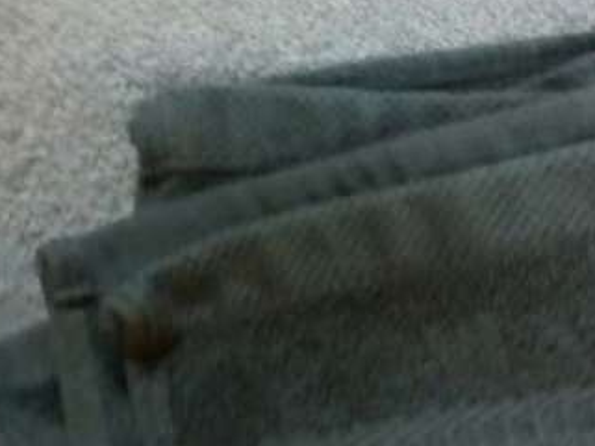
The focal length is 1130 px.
Compute the norm of the vector from the spot at pixel (x=579, y=250) to the spot at pixel (x=128, y=143). [centimeters]
Answer: 10.0
Estimate the distance between the camera and the spot at pixel (x=219, y=198). [centimeters]
Answer: 23.8
How long would a straight line from the spot at pixel (x=167, y=154) to the spot at pixel (x=240, y=400) be (centimeters)?
Answer: 6.0
How much distance separates the camera from the spot at pixel (x=579, y=250) (centimeters)?
Answer: 23.1
